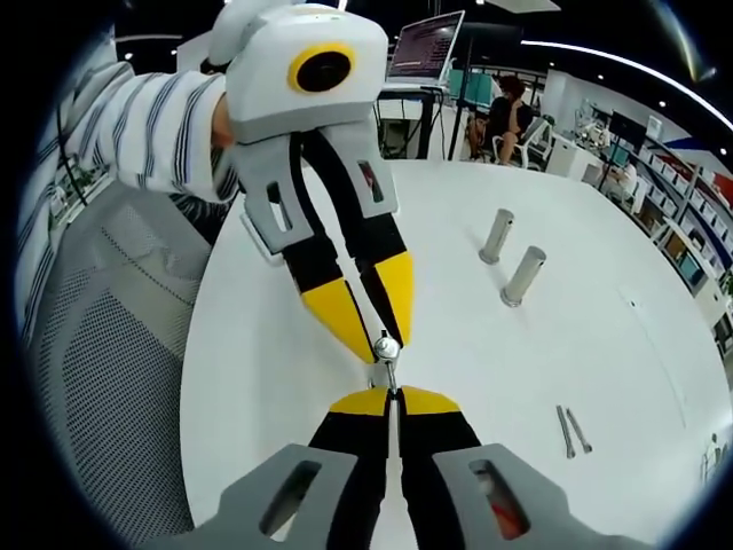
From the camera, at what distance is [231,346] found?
17.7 cm

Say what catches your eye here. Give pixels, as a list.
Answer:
- cotter pin (391,372)
- spare cotter pins (577,430)

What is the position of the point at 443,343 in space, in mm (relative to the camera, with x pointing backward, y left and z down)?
(-194, -51, 53)

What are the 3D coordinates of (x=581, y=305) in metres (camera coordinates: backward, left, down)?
(-0.228, -0.249, 0.032)

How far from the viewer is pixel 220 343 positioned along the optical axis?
178 millimetres

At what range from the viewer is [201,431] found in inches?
4.74

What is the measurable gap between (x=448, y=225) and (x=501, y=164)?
1996mm

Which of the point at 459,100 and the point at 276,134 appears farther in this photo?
the point at 459,100

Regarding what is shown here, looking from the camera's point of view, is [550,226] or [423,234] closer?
[423,234]

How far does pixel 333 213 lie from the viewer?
1.056 ft

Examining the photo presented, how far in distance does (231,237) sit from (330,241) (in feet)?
0.825

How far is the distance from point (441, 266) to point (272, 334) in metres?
0.184

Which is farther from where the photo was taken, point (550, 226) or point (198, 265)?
point (550, 226)

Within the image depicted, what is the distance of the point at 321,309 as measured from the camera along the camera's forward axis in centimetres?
10.5

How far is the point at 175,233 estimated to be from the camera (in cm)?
21.1

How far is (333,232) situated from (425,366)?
19.4cm

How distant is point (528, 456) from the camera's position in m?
0.122

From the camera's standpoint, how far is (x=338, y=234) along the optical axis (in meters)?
0.289
